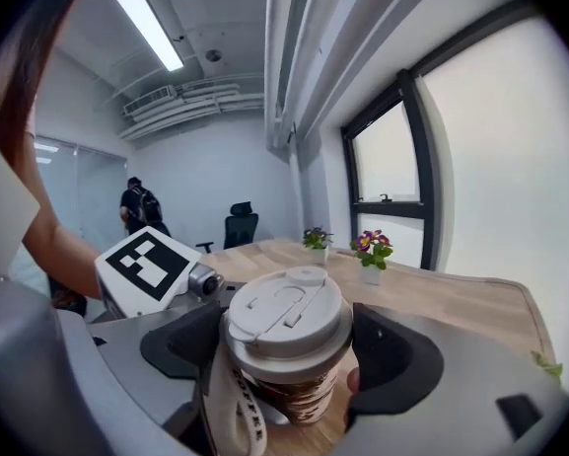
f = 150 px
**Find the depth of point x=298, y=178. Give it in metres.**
Approximately 2.130m.

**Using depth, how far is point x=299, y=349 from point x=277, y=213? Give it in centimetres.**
Roughly 256.6cm in a straight line.

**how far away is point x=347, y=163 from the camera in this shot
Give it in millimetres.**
1471mm, roughly.

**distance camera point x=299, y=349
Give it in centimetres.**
Roughly 6.4cm from the viewpoint.

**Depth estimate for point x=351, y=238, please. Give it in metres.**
Point x=351, y=238 sits about 1.608m away.

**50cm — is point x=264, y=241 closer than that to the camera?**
no

